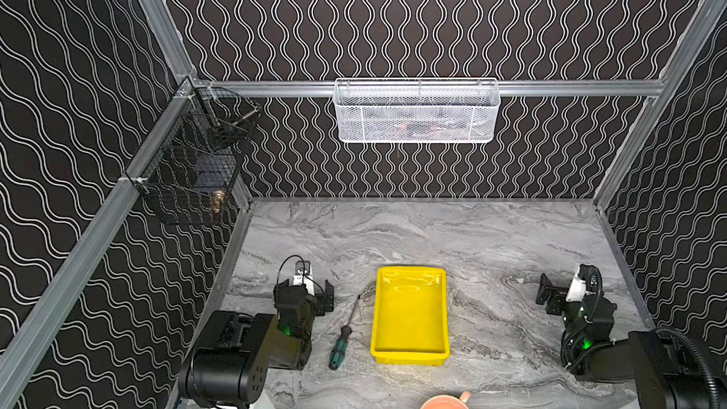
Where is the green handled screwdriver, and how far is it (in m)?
(339, 351), 0.884 m
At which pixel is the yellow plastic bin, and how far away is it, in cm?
(411, 304), 99.0 cm
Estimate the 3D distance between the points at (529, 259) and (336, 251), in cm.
56.6
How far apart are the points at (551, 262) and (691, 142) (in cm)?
43.6
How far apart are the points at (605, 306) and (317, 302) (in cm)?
61.6
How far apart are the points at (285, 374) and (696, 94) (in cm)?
116.4
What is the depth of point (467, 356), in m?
0.904
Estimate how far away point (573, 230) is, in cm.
115.8
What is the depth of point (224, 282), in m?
1.065
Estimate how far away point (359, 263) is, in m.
1.075
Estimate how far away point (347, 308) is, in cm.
98.3
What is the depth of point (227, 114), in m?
1.029
